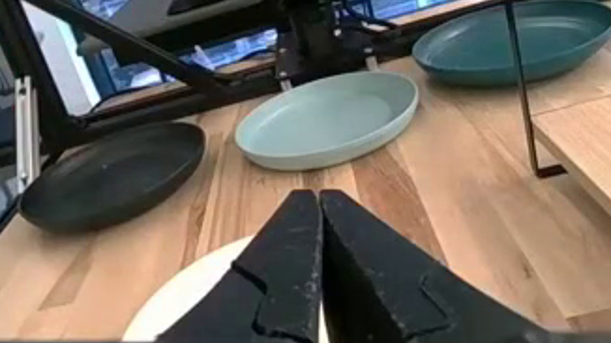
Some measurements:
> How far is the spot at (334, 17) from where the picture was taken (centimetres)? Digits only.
74.8
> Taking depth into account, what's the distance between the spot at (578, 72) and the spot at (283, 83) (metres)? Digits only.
0.327
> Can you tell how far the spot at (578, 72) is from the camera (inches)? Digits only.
22.9
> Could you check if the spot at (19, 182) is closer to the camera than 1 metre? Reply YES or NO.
YES
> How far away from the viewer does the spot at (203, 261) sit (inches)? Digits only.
17.4
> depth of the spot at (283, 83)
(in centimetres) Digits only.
74.6
